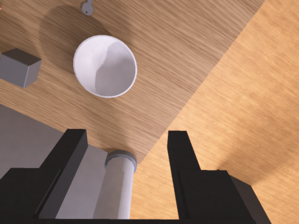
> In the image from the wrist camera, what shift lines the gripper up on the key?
left 9.9 cm, up 9.0 cm
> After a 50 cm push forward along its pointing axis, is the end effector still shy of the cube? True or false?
false
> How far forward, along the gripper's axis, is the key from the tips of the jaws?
33.0 cm
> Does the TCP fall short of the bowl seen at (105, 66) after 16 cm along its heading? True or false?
true
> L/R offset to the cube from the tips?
left 23.6 cm
